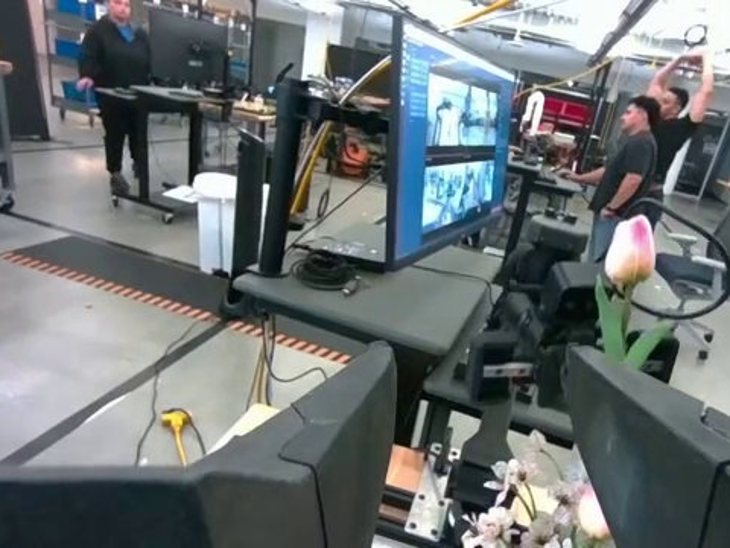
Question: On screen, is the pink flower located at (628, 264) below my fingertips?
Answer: No.

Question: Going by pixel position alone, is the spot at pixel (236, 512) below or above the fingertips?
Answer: The spot at pixel (236, 512) appears below the fingertips in the camera image.

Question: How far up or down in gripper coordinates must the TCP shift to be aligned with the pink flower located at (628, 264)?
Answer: Go 2.0 inches down.

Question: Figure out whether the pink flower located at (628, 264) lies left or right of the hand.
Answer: Right for the pink flower located at (628, 264).

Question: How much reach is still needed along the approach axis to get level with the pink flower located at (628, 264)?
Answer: 8.7 inches.

